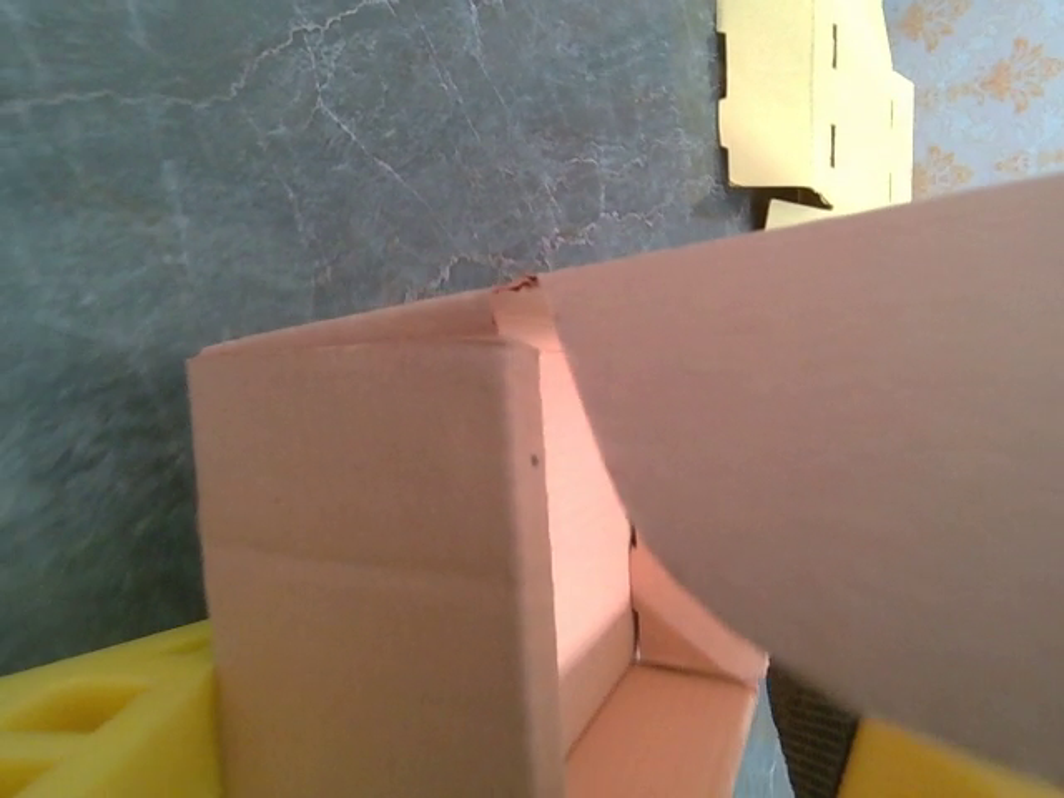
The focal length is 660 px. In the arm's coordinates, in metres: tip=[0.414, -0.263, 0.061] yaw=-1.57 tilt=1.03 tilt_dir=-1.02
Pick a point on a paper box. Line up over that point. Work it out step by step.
Paper box: at (444, 614)
Where the gripper would land: (334, 594)
Offset right in the image ≈ -0.033 m (measured parallel to the ground, though from here the point appears right of the landing spot)
Offset up in the image ≈ 0.015 m (measured parallel to the ground, though from here the point appears below the landing spot)
Image right, in the arm's axes = (cos(yaw), sin(yaw)) = (cos(-1.57), sin(-1.57)) = (0.001, -1.000)
Image up, in the arm's axes = (-sin(yaw), cos(yaw)) = (1.000, 0.001)
Move = offset right * image right + offset up * image up = -0.033 * (0.001, -1.000) + 0.015 * (1.000, 0.001) = (0.015, 0.033) m
Goal = tip + move = (0.414, -0.263) + (0.015, 0.033) = (0.429, -0.230) m
Distance to move = sqrt(0.015^2 + 0.033^2) = 0.036 m
Lined up before moving (within 0.02 m)? 0.036 >= 0.02, so no
